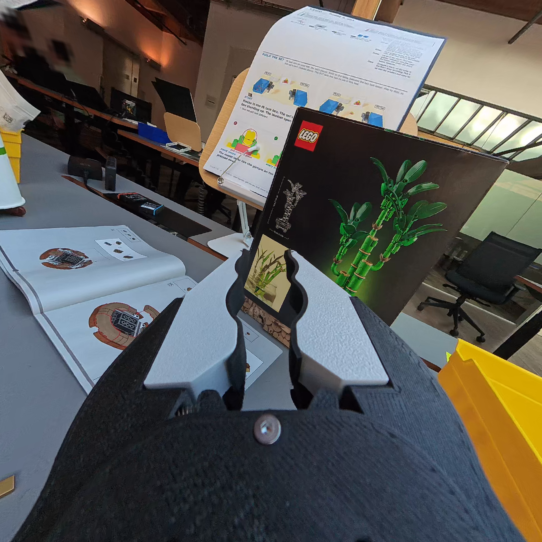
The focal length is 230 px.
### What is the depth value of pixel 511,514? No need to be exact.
About 0.15 m from the camera.

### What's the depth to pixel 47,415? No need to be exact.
Looks like 0.16 m.

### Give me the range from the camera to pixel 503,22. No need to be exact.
Somewhere near 2.60 m.

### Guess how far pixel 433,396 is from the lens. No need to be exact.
Estimated at 0.06 m.

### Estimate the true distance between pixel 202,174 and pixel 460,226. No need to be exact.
About 0.41 m, straight-line.

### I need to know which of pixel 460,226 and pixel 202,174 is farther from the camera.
Pixel 202,174 is further away.

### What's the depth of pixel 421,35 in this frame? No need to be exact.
Looks like 0.42 m.

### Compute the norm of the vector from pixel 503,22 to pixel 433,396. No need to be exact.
roughly 4.65 m

